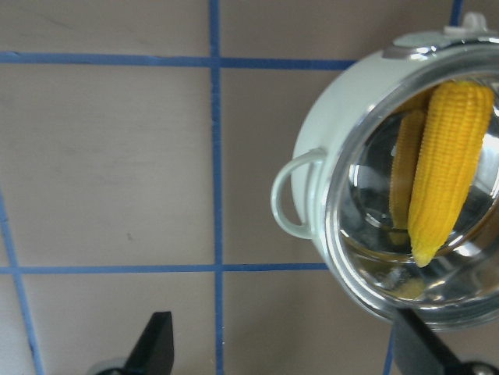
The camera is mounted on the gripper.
Sorting detections by x descending, would the corn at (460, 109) come after or before an object sitting exactly at the image centre?
Before
Swinging the camera to the left, is the pot at (338, 172) lost from view earlier or later than the middle of the current shot?
Earlier
If an object at the centre and the corn were listed from left to right, would the corn be listed after or before the centre object?
After
